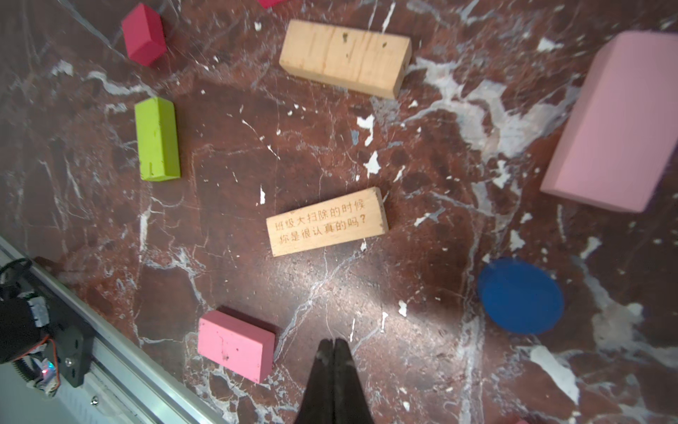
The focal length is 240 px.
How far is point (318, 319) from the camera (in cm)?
16.4
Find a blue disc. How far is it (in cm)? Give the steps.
Position in the image: (521, 295)
Endpoints: (502, 327), (536, 267)
Span in the image = sqrt((536 - 502)^2 + (327 - 267)^2) = 69 px
Real span ≈ 3.0 cm
Depth = focal length * real span / span in the image = 240 * 3.0 / 69 = 10.4 cm
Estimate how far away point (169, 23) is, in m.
0.204
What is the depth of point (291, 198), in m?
0.167
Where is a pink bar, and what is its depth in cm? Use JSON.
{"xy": [237, 345], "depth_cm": 17.2}
